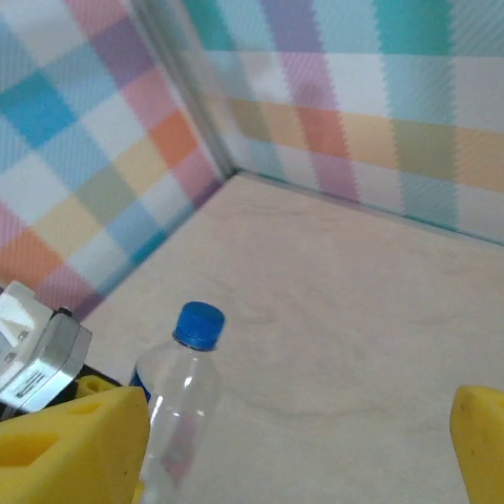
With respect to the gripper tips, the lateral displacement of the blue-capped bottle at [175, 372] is 7.7 cm left.
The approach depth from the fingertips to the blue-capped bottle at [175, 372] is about 13.4 cm.
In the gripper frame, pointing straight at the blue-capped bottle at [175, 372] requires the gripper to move down.
